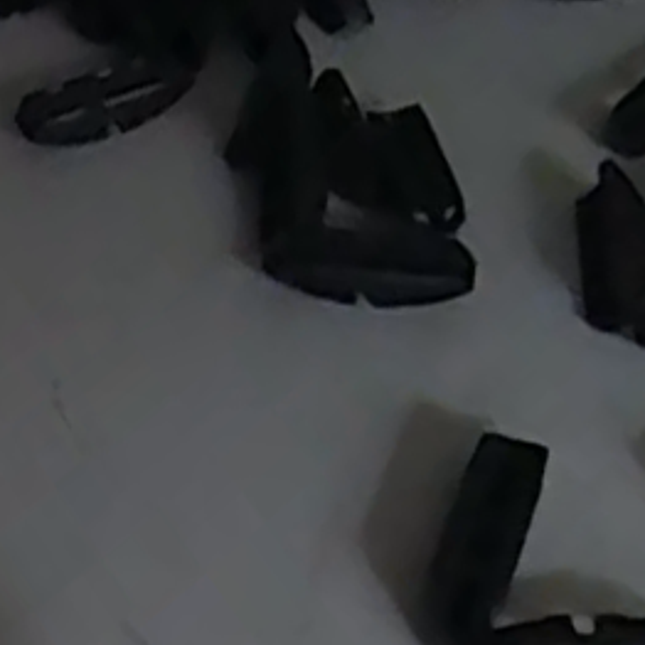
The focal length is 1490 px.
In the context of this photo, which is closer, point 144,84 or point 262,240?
point 262,240

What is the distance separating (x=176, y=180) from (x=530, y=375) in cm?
15.7

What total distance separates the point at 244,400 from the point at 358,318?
53 millimetres

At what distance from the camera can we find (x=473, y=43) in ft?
2.059

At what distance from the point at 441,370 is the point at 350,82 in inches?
5.81

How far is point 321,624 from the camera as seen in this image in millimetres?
429

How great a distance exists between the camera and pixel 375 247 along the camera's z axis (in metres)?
0.532

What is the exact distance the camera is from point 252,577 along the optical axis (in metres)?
0.442

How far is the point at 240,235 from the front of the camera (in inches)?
21.23

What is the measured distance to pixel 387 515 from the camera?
17.91 inches

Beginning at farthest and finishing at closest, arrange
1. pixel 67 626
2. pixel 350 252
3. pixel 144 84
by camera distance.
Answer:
pixel 144 84, pixel 350 252, pixel 67 626

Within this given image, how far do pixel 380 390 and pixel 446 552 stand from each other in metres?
0.075

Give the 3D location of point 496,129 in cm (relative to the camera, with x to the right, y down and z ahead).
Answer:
(6.7, -7.5, 58.5)

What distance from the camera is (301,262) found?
52.9 centimetres

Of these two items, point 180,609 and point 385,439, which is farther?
point 385,439

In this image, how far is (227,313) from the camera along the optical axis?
20.43 inches

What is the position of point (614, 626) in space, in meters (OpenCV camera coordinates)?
(0.081, 0.085, 0.420)

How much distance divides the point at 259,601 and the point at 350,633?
0.095 ft

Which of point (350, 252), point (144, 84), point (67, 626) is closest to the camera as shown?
point (67, 626)

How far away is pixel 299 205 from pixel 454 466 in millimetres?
130

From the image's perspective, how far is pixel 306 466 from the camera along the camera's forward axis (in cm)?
47.3

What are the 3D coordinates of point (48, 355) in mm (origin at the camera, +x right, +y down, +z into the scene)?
(-95, 12, 510)

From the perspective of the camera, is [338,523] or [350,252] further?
[350,252]
